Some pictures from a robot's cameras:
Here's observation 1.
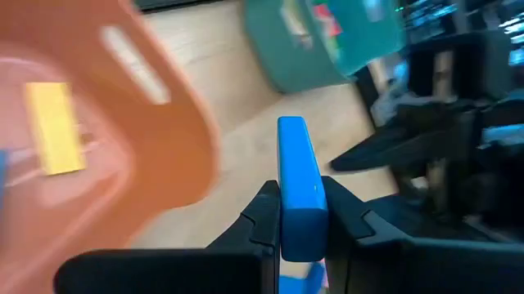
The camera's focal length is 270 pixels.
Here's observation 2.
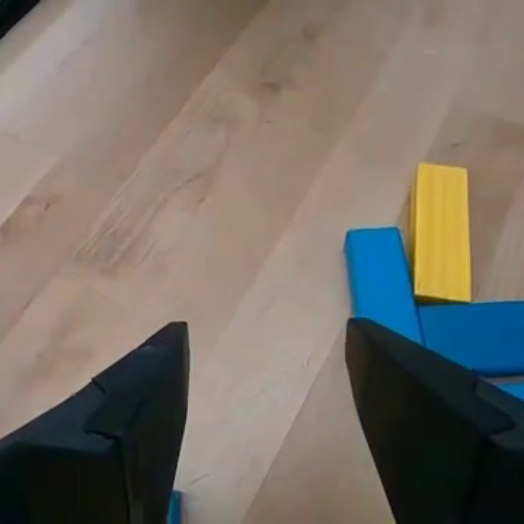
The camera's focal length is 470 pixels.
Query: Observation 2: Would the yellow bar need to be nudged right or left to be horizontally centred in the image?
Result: left
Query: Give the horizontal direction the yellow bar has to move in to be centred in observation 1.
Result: right
